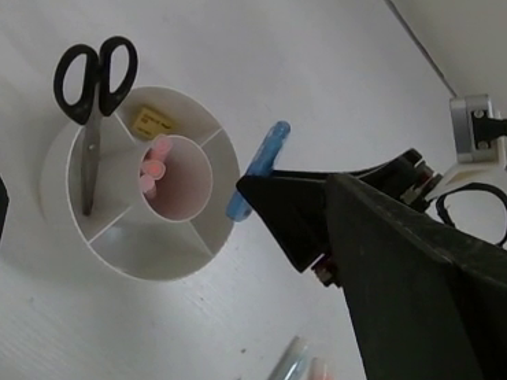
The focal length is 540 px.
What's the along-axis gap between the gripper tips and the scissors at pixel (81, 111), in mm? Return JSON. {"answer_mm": 157}
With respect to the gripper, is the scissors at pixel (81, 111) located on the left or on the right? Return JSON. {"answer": "left"}
